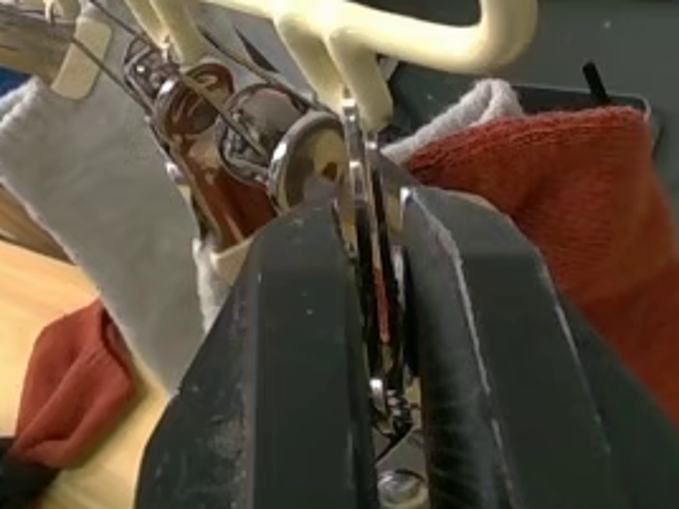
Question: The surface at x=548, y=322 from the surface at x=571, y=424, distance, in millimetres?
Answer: roughly 10 millimeters

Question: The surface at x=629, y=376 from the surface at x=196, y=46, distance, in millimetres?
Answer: roughly 84 millimeters

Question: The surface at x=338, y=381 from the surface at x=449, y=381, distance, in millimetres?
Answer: roughly 11 millimeters

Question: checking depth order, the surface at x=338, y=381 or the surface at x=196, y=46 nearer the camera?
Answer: The surface at x=338, y=381, I think.

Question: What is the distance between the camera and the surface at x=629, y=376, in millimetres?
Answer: Its depth is about 73 millimeters.

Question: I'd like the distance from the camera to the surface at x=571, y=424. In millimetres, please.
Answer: Maybe 68 millimeters.

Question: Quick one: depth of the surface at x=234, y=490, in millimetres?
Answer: Approximately 64 millimeters.

